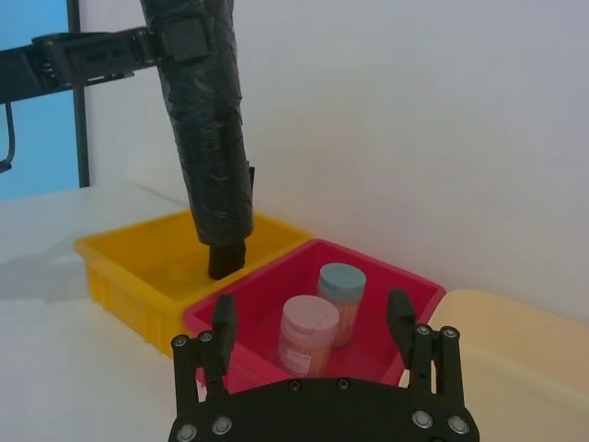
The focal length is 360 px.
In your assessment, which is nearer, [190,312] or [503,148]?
[190,312]

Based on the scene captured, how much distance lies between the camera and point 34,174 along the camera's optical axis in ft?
3.326

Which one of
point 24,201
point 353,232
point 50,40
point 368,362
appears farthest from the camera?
point 24,201

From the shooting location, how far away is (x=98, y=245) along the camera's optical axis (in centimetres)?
42.2

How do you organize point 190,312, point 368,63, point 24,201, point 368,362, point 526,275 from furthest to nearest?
point 24,201, point 368,63, point 526,275, point 368,362, point 190,312

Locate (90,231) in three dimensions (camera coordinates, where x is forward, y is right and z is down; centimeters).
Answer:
(57.7, -32.6, 1.8)

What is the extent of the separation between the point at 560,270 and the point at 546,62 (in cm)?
22.4

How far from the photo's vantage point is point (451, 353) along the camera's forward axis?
137mm

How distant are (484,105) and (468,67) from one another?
0.046m

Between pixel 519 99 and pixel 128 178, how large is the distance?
75.8cm

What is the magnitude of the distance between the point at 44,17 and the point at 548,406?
1.193 metres

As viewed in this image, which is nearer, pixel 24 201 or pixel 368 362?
pixel 368 362

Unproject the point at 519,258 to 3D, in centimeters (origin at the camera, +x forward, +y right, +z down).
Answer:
(42.3, 26.4, 4.5)

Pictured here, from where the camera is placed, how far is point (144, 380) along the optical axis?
0.327m

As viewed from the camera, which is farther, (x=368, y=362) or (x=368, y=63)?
(x=368, y=63)

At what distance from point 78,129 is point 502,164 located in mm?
890

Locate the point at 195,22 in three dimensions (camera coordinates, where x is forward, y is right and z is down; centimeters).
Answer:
(25.6, -7.1, -14.1)

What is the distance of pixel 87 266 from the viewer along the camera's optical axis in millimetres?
392

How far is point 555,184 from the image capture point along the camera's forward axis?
0.388m

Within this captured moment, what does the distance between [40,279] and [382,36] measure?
20.52 inches

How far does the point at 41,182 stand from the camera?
1003mm

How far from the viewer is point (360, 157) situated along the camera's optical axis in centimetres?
50.3

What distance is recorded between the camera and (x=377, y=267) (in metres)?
0.448
